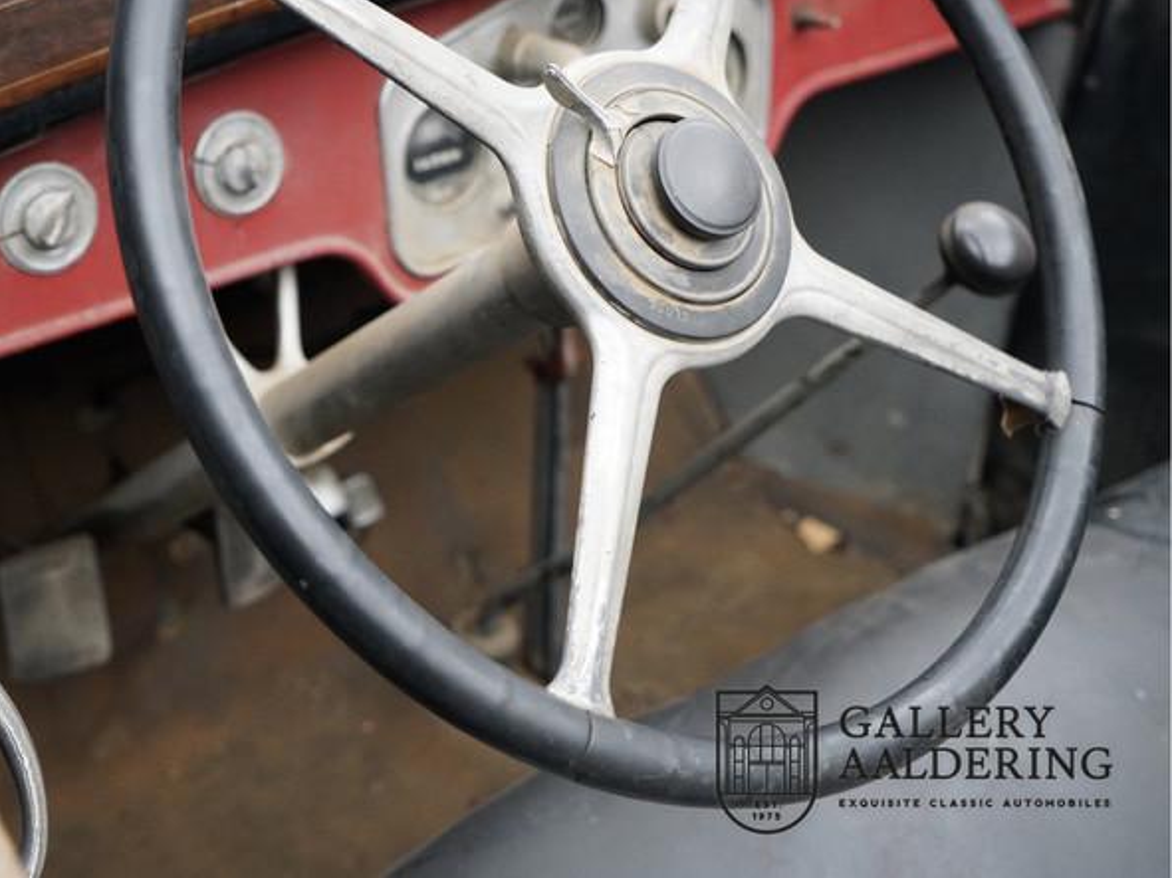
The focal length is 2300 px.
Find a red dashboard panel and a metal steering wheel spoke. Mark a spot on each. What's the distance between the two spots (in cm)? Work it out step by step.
Red dashboard panel: pixel (328, 193), depth ≈ 123.3 cm
Metal steering wheel spoke: pixel (609, 502), depth ≈ 89.4 cm
Difference in the image plane ≈ 18.5 cm
Depth difference = 123.3 - 89.4 = 33.9 cm
Total distance = sqrt(difference in the image plane^2 + depth difference^2) = sqrt(18.5^2 + 33.9^2) = 38.6 cm
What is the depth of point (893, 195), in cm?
161.1
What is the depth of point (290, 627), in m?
1.578
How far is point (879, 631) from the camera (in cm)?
108.9
